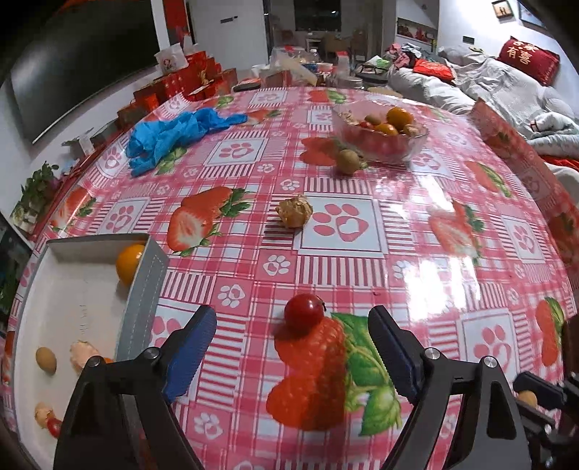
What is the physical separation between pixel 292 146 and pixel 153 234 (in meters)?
0.198

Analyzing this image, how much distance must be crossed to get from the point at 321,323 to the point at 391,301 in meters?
0.053

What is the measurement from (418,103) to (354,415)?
0.613 meters

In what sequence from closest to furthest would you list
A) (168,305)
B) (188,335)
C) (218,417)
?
(188,335) → (218,417) → (168,305)

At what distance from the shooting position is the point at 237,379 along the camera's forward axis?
0.119 metres

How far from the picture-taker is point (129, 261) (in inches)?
5.33

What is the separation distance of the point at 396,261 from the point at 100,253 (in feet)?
0.899

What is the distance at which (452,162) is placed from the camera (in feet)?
0.819

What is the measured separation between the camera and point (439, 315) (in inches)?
5.22

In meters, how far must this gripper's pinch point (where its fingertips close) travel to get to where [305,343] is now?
0.028

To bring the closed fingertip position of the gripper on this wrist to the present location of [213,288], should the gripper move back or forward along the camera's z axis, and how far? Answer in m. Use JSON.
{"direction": "forward", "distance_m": 0.027}

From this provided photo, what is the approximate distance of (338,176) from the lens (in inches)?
8.96

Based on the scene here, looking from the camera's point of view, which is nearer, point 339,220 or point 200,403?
point 200,403

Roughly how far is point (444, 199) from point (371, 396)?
0.211m

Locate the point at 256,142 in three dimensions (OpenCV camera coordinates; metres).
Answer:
(-0.048, -0.144, 0.282)

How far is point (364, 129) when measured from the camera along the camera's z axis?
0.652 feet

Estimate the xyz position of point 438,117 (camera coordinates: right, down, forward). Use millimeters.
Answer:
(334, -295, 363)

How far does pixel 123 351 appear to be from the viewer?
0.100 m

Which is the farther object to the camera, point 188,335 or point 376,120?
point 376,120

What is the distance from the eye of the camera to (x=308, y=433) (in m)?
0.097

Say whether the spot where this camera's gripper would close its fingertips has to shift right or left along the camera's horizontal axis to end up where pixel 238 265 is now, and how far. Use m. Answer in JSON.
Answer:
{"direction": "left", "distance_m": 0.040}

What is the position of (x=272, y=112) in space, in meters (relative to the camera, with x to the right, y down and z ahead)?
(-0.035, -0.248, 0.357)

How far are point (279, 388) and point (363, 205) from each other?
6.58 inches

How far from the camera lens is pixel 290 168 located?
23.9 centimetres

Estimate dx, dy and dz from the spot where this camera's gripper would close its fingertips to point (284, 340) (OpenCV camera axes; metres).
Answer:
(-0.004, 0.025, 0.003)

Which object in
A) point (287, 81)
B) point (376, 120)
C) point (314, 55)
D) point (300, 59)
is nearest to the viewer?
point (376, 120)

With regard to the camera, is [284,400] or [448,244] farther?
[448,244]
